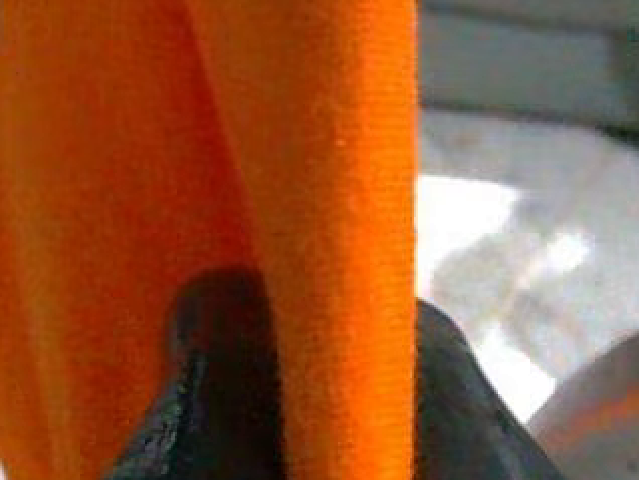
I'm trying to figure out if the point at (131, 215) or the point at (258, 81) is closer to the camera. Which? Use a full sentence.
In this photo, of the point at (131, 215) and the point at (258, 81), the one closer to the camera is the point at (258, 81).
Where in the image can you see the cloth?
(302, 185)
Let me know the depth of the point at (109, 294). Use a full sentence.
The picture puts the point at (109, 294) at a depth of 10.5 cm.
